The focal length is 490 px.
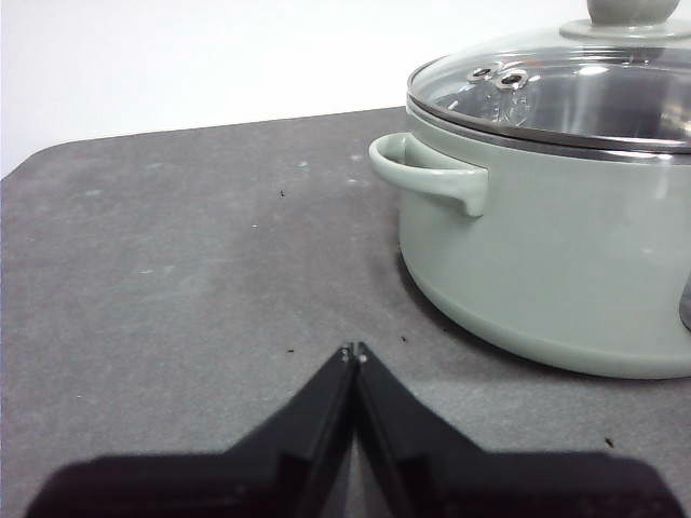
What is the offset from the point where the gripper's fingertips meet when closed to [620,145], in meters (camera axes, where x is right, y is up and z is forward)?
(0.107, 0.073, 0.064)

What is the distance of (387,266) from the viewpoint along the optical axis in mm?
383

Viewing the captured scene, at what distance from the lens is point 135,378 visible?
29.7cm

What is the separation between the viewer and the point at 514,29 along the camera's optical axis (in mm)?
749

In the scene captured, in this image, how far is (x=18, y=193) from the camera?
1.841 feet

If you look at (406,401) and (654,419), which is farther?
(654,419)

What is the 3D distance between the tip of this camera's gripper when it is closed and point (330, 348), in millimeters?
179

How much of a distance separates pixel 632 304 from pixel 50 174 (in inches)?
25.33

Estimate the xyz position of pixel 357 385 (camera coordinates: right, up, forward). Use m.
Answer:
(0.001, -0.028, 0.108)

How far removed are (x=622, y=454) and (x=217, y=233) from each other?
0.35m

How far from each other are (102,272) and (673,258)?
391 millimetres

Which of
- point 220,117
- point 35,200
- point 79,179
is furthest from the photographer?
point 220,117

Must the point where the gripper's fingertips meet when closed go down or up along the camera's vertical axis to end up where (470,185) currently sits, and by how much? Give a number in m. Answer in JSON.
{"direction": "up", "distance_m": 0.062}

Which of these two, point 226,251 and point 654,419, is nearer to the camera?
point 654,419

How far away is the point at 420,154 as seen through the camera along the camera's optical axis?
10.51 inches

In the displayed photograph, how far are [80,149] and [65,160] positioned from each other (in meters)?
0.04

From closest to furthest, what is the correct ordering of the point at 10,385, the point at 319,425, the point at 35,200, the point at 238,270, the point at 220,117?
the point at 319,425 < the point at 10,385 < the point at 238,270 < the point at 35,200 < the point at 220,117

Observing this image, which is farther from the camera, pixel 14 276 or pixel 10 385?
pixel 14 276

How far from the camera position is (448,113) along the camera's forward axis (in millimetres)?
245

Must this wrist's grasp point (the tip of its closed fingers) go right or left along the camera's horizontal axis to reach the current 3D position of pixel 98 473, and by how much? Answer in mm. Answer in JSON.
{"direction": "left", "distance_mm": 28}

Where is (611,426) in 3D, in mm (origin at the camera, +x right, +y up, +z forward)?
(129, -84, 247)

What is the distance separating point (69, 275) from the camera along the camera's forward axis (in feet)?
1.31

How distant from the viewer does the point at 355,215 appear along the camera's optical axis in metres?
0.46

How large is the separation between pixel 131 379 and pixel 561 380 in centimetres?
25.1

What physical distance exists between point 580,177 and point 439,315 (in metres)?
0.15

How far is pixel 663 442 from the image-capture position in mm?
237

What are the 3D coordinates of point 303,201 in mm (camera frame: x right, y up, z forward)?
(-50, 59, 493)
